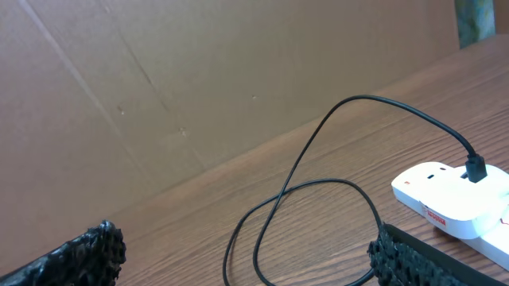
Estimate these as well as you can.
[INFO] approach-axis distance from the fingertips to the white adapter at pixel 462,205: 10.4 centimeters.
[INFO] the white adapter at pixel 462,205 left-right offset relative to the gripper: Right by 17.8 centimeters.
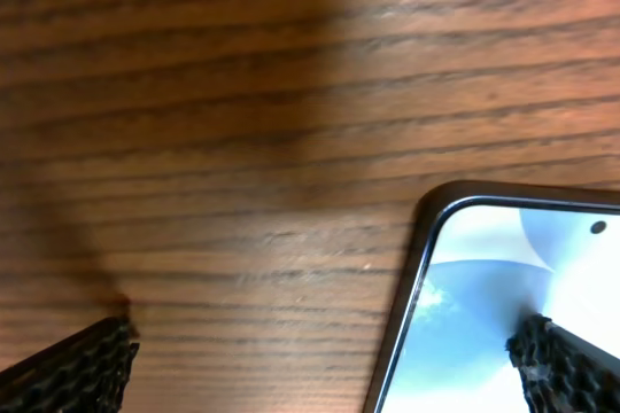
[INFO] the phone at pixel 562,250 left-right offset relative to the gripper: Right by 6.0 centimeters.
